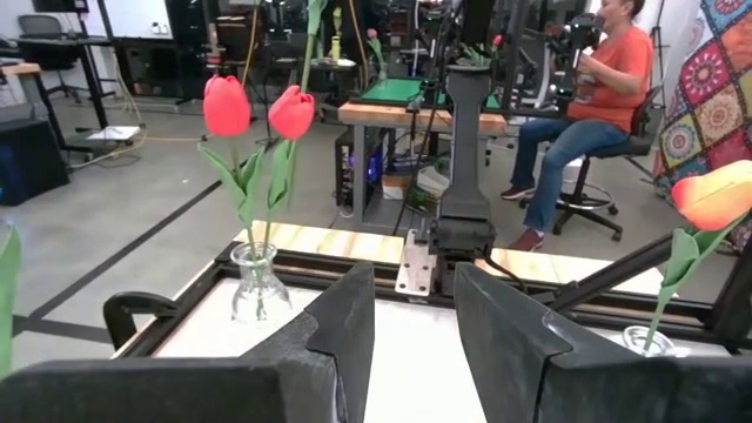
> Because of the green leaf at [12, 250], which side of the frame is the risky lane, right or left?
left
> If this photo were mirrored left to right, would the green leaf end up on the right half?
yes
